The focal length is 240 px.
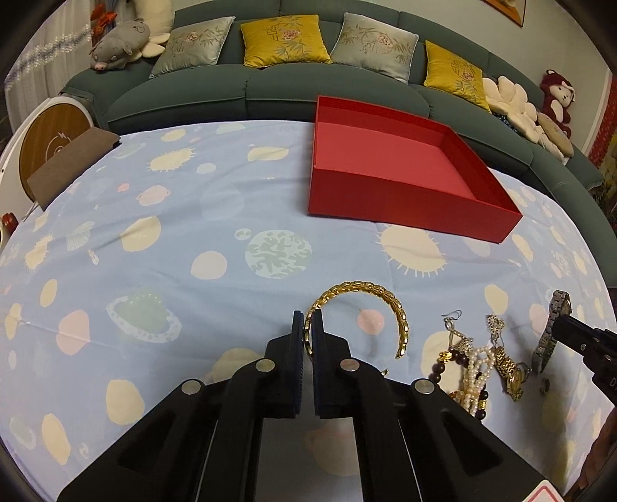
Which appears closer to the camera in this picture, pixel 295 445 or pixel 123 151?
pixel 295 445

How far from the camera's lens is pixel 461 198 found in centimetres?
18.2

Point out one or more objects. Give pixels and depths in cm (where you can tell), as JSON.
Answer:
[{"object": "gold chain bangle", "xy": [370, 294]}, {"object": "blue planet-print cloth", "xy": [185, 239], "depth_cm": 18.5}, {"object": "open red box", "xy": [401, 170], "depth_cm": 28.5}]

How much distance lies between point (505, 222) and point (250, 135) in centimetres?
35.0

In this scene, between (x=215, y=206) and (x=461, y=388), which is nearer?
(x=461, y=388)

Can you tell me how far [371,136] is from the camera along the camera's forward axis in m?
0.34

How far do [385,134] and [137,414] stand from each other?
1.535 ft

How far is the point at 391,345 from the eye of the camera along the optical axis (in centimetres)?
14.8

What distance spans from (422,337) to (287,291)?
10.3 cm

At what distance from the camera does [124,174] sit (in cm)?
24.2

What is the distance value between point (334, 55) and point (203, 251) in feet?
4.12

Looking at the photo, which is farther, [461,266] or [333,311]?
[461,266]

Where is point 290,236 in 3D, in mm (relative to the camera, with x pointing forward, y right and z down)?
(197, -16, -19)

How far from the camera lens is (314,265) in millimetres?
182

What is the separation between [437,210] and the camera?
0.644 ft

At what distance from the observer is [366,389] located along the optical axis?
0.07 metres

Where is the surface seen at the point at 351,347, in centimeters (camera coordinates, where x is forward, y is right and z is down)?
(14.5, 2.7, 5.7)

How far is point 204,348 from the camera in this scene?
135 mm
